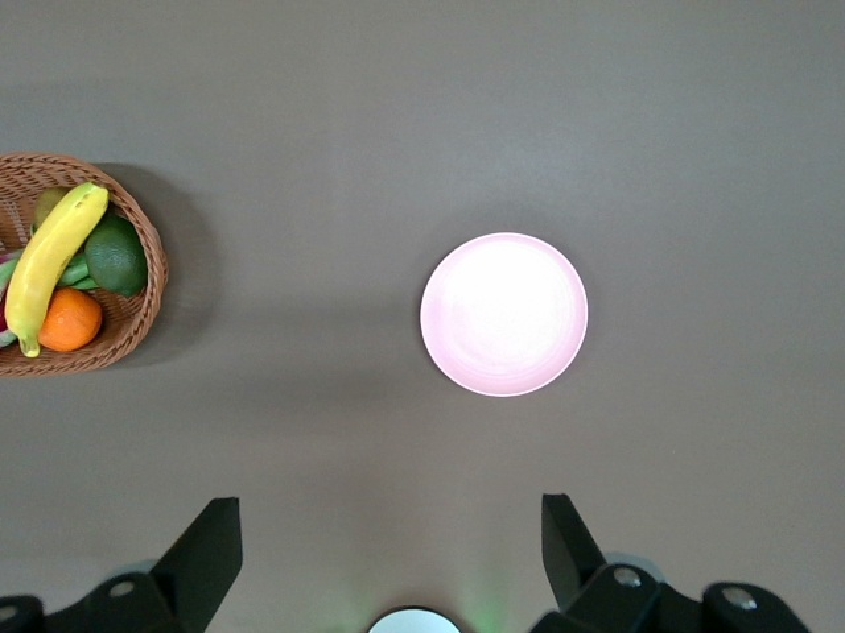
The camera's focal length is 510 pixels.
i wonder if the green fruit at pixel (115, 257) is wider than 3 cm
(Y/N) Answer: Y
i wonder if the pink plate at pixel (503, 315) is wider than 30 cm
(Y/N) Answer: N
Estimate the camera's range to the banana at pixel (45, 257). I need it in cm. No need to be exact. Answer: 53 cm
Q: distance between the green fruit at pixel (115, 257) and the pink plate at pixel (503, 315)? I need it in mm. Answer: 442 mm
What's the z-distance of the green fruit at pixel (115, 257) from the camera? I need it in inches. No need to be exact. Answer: 22 in
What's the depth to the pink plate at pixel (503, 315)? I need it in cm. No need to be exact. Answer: 62 cm
